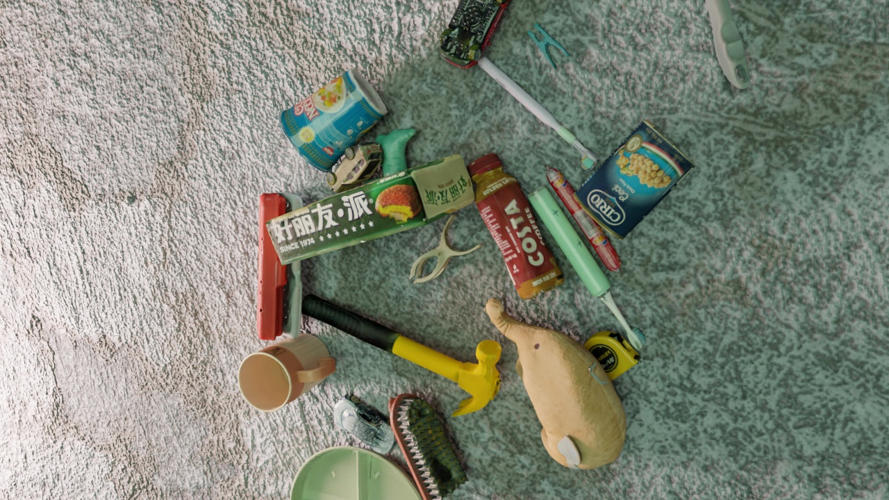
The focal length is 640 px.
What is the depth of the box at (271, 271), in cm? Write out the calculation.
Opposite edges: (279, 193), (279, 336)
True span ≈ 19.9 cm
Apparent span = 336 − 193 = 143 px
Depth = focal length × true span ÷ apparent span = 640 × 19.9 ÷ 143 = 89.1 cm
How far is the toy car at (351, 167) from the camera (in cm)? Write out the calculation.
Opposite edges: (326, 179), (382, 151)
True span ≈ 8.0 cm
Apparent span = √((382 − 326)² + (179 − 151)²) = 63 px
Depth = focal length × true span ÷ apparent span = 640 × 8.0 ÷ 63 = 81.3 cm
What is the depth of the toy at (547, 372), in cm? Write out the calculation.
Opposite edges: (498, 300), (571, 468)
True span ≈ 21.3 cm
Apparent span = √((571 − 498)² + (468 − 300)²) = 183 px
Depth = focal length × true span ÷ apparent span = 640 × 21.3 ÷ 183 = 74.5 cm
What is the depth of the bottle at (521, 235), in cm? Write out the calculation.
Opposite edges: (479, 157), (543, 291)
True span ≈ 17.7 cm
Apparent span = √((543 − 479)² + (291 − 157)²) = 148 px
Depth = focal length × true span ÷ apparent span = 640 × 17.7 ÷ 148 = 76.5 cm
